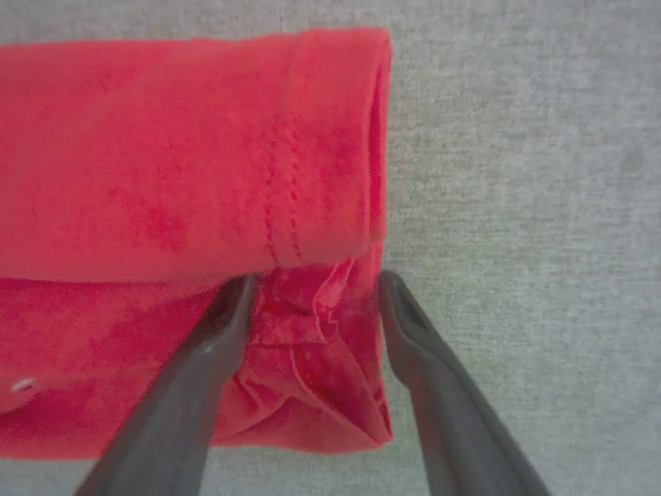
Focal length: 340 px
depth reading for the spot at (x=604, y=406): 10.2 centimetres
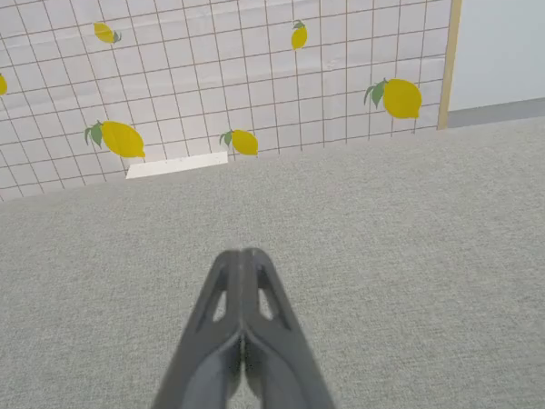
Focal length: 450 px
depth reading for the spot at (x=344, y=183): 38.1 centimetres
